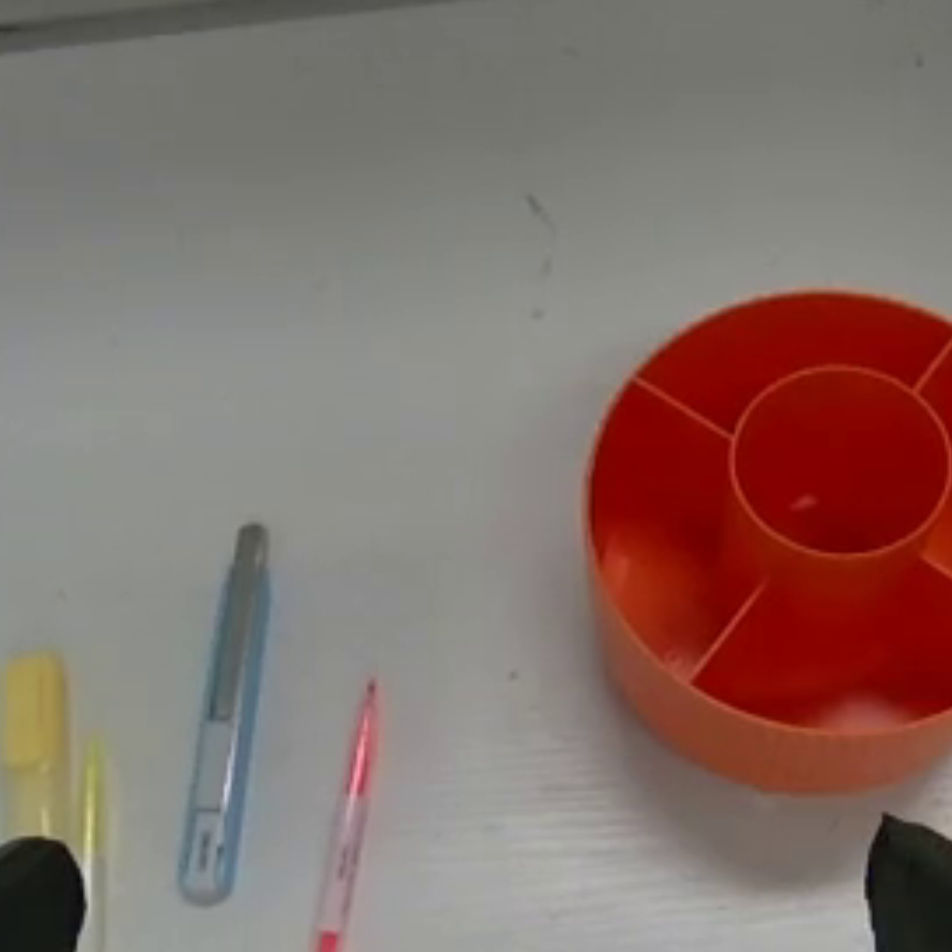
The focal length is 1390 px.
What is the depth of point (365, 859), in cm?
48.2
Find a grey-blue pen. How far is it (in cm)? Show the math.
Position in the image: (243, 617)
Endpoints: (203, 902), (254, 524)
Apparent size = √((254 - 203)² + (902 - 524)²) = 381 px
Physical size ≈ 14.4 cm
Distance from the camera = focal length · physical size / apparent size = 1390 · 14.4 / 381 = 52.5 cm
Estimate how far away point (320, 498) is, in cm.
53.2
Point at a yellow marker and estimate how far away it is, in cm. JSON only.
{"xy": [96, 757], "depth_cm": 50.0}
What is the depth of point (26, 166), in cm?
59.9
